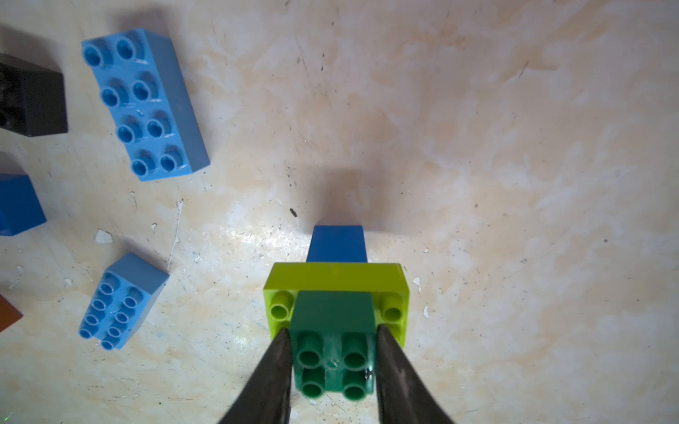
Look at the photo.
Am I right that the dark green square brick @ column 334, row 327 is wider than 69mm?
[A] Yes [B] No
=> [B]
Estimate the distance between the camera and the blue brick @ column 337, row 244.
[A] 98mm [B] 139mm [C] 69mm
=> [B]
Can you measure the blue brick @ column 337, row 244 to the dark green square brick @ column 334, row 327?
[A] 116mm [B] 58mm [C] 29mm [D] 231mm
=> [B]
